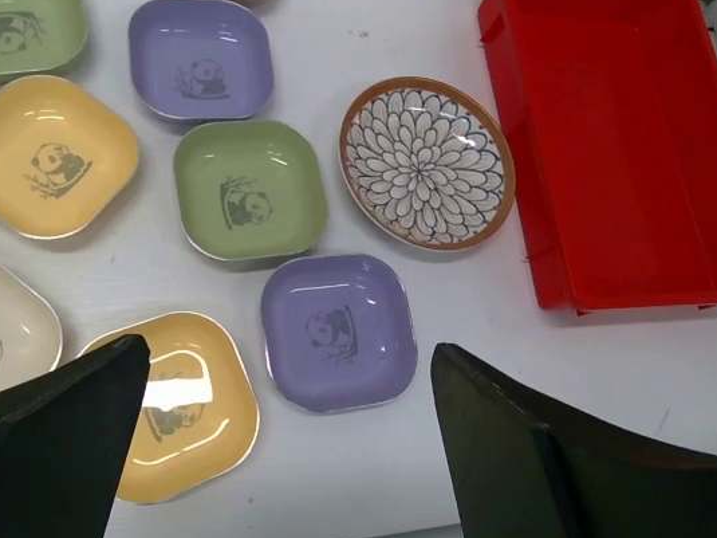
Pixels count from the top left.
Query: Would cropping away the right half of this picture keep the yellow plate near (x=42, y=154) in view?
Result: Yes.
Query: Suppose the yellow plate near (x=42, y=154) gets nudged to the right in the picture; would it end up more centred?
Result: Yes.
